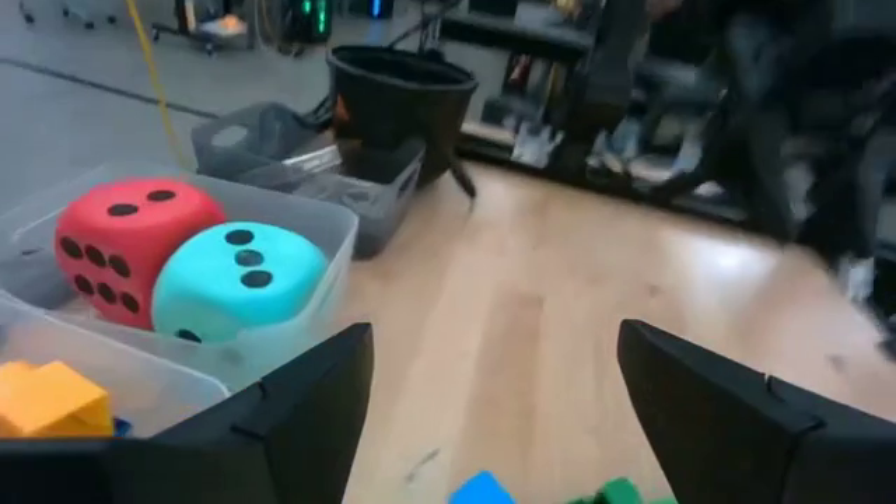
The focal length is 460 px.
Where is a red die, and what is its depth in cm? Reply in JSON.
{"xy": [123, 252], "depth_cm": 27.2}
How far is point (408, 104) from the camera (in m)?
0.472
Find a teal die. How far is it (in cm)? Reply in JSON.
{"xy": [238, 280], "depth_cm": 25.5}
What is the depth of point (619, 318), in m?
0.426
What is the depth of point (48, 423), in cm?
19.6
